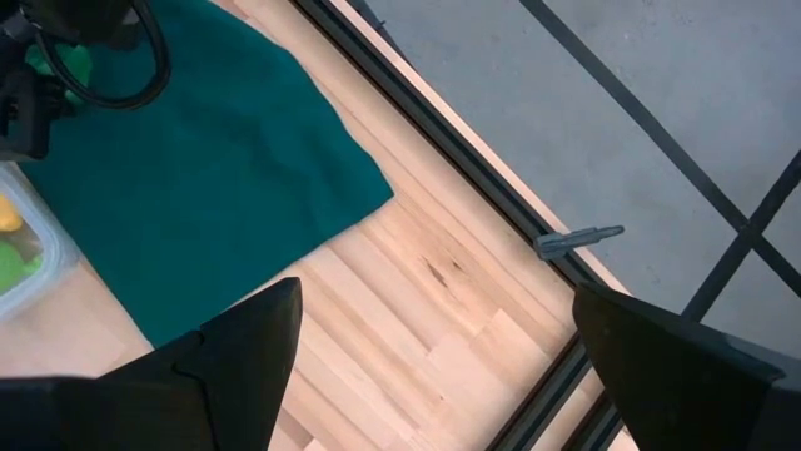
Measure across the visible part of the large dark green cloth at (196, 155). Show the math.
Physical size ~ 22.5 cm
Endpoints: (79, 245), (304, 74)
Size in pixels = sqrt((304 - 79)**2 + (245 - 74)**2) = 283 px
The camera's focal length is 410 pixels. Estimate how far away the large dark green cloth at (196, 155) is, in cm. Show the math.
Depth = focal length * physical size / size in pixels = 410 * 22.5 / 283 = 32.6 cm
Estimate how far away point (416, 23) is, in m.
1.352
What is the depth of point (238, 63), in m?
0.346
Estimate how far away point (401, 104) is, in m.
0.370
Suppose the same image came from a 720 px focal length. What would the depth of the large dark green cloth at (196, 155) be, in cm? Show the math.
Depth = focal length * physical size / size in pixels = 720 * 22.5 / 283 = 57.2 cm
